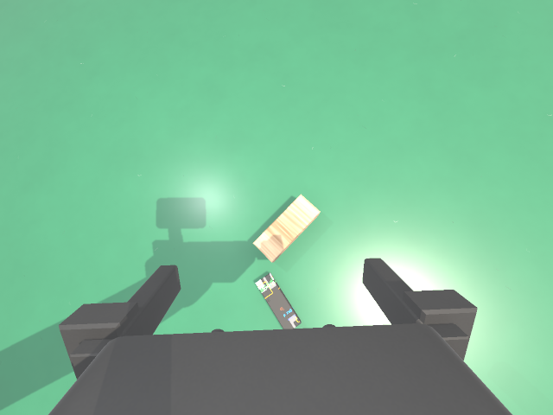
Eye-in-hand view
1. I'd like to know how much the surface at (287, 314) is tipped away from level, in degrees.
0
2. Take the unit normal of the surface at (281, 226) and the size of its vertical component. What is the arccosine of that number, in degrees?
0
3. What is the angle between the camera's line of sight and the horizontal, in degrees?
76
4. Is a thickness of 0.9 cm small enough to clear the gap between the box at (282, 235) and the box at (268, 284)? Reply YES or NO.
YES
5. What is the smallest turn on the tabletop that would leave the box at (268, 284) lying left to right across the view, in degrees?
56
